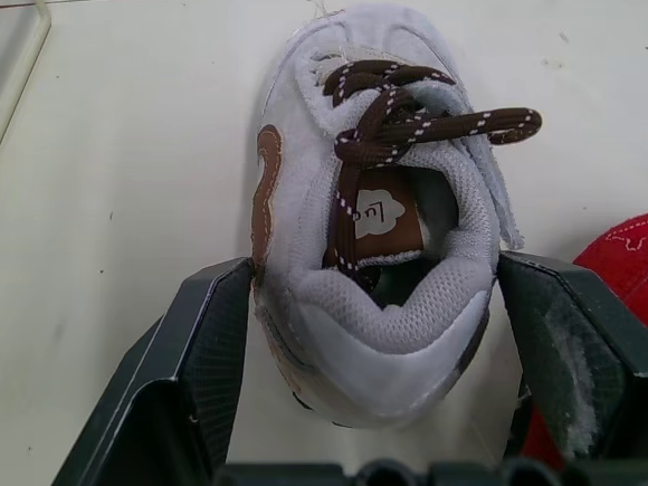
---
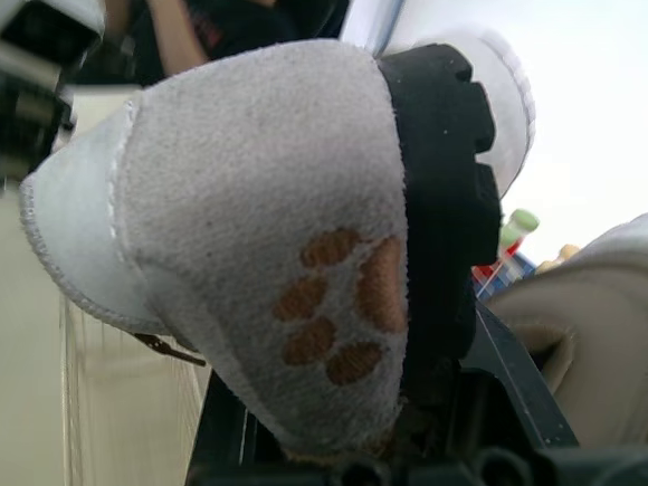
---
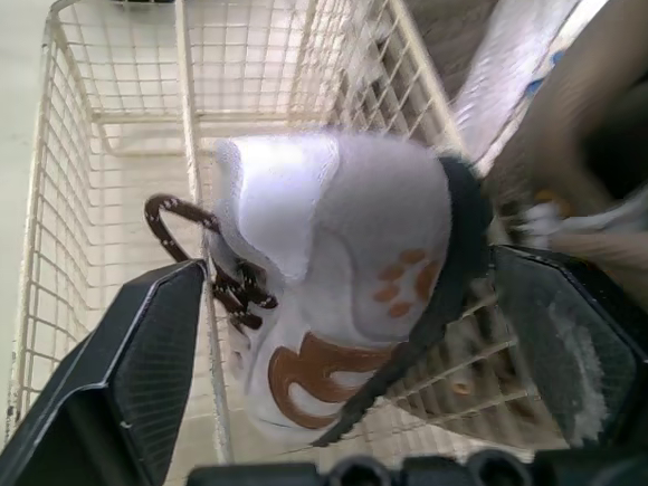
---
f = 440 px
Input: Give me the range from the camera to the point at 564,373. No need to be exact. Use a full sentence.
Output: The point at 564,373 appears at a camera distance of 75 millimetres.
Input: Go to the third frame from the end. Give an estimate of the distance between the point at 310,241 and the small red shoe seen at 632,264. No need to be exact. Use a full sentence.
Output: The 3D distance between the point at 310,241 and the small red shoe seen at 632,264 comes to 84 millimetres.
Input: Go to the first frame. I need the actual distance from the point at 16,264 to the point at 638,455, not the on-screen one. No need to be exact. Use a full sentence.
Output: Between the point at 16,264 and the point at 638,455, the distance is 173 millimetres.
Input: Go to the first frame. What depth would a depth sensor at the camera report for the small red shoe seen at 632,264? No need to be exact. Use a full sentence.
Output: Looking through the camera, the small red shoe seen at 632,264 is about 110 millimetres away.
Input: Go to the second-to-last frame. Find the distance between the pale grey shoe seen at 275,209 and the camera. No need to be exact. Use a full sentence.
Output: From the lens, the pale grey shoe seen at 275,209 is about 55 millimetres away.
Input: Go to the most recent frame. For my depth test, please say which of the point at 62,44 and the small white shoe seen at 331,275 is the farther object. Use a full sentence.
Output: For the point at 62,44 versus the small white shoe seen at 331,275, the deeper object is the point at 62,44.
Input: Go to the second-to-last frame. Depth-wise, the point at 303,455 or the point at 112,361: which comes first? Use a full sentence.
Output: Of the two, the point at 303,455 and the point at 112,361, the one nearest the camera is the point at 303,455.
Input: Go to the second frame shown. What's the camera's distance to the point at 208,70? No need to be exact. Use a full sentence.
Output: The distance between the lens and the point at 208,70 is 61 millimetres.
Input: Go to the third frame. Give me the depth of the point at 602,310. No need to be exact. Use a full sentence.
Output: The scene depth at the point at 602,310 is 67 millimetres.
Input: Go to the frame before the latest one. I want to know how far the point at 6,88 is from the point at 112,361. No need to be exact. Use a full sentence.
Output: The point at 6,88 and the point at 112,361 are 240 millimetres apart.
